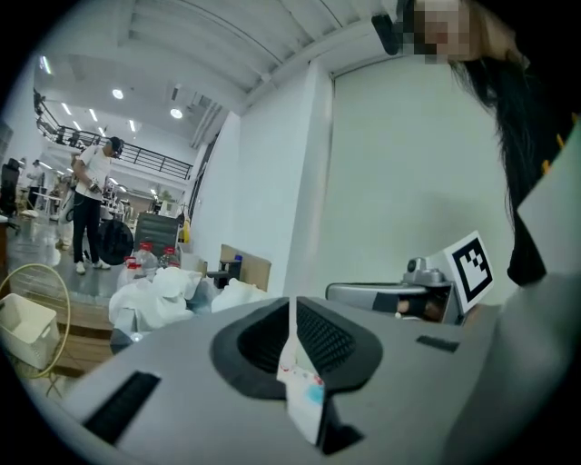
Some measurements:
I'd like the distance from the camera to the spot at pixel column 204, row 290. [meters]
The spot at pixel column 204, row 290 sits about 0.659 m away.
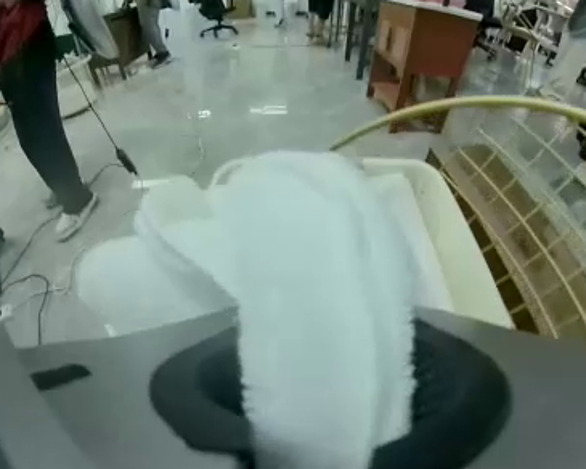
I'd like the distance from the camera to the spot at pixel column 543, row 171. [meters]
The spot at pixel column 543, row 171 sits about 0.729 m away.
